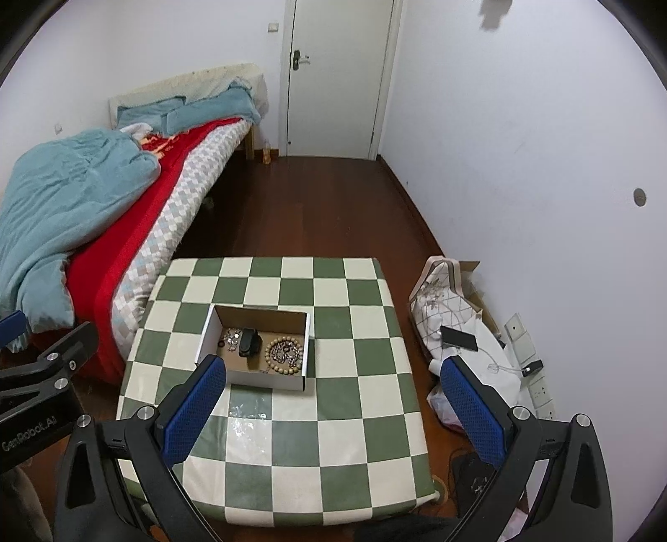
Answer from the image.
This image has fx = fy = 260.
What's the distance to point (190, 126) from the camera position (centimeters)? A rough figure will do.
From the viewpoint of this photo, point (190, 126) is 145 centimeters away.

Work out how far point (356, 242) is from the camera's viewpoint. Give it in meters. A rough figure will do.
Point (356, 242) sits 1.46 meters from the camera.

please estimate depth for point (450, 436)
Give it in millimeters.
The estimated depth of point (450, 436) from the camera is 732 millimeters.

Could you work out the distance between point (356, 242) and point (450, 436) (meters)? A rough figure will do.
The distance from point (356, 242) to point (450, 436) is 1.09 meters.

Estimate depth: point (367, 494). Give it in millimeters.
The distance from the camera to point (367, 494) is 291 millimeters.

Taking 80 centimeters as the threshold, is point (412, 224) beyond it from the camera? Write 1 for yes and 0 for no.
1

